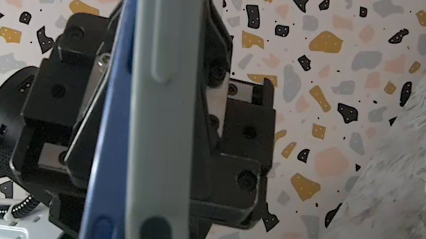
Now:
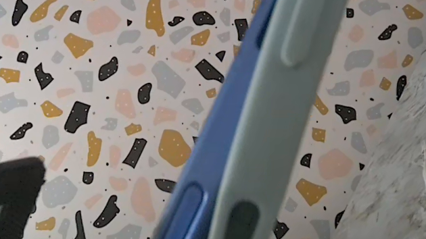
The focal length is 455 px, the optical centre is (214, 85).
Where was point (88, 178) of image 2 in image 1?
hidden
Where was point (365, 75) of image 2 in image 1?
[371, 77]
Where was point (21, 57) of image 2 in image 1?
[24, 17]
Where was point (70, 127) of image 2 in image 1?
hidden
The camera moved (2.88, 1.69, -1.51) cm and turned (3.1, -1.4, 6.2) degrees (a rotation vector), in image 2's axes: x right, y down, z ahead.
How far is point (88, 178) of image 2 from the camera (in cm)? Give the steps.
Same point in image 1: hidden, so can't triangulate
Depth by eye ~ 81.5 cm
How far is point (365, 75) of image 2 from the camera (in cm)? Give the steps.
Same point in image 1: (371, 77)
Lens distortion: small
Corrected for the turn = (371, 77) rotated by (-3.1, 1.4, -6.2) degrees = (383, 84)
Shift in x = 383 - 365 = 18 px
Pixels from centre = 383 - 214 = 169 px
Depth = (focal length * move right - pixels from centre * move ahead) / shift = (455 * 2.88 - 169 * (-1.51)) / 18 = (1310.4 - (-255.19)) / 18 = 1565.59 / 18 = 87.0 cm
